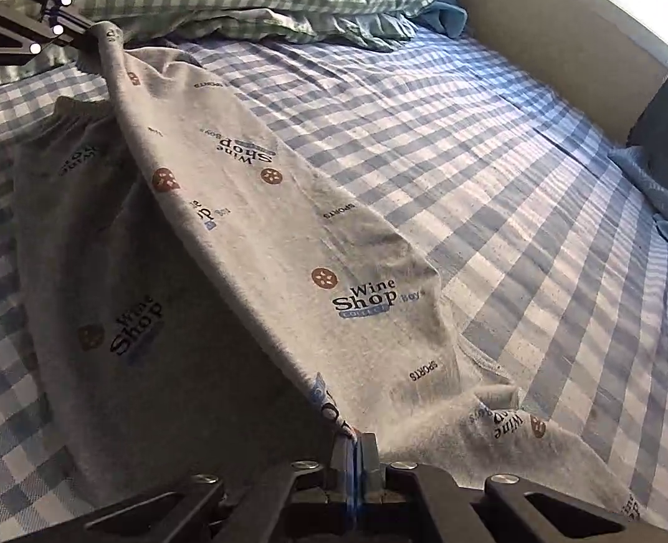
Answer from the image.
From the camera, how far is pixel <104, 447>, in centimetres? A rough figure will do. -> 19 centimetres
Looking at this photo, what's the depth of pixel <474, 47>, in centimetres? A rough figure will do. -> 95 centimetres
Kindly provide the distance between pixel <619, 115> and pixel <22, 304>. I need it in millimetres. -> 1149 millimetres
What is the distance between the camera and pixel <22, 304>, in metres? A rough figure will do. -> 0.23 metres
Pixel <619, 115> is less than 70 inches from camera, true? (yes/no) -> Yes
